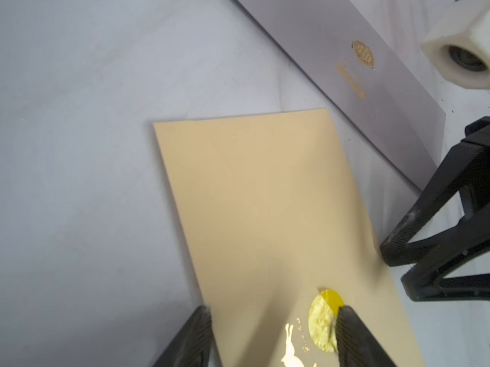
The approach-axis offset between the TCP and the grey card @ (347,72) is 140 mm.
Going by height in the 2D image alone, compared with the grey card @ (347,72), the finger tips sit lower.
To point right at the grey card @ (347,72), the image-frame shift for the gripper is up.
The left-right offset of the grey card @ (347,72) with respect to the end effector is 53 mm right.
